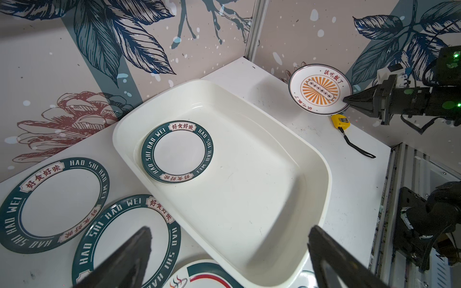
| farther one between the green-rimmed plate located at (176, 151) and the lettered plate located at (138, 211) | the green-rimmed plate |
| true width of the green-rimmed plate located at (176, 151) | 0.180 m |
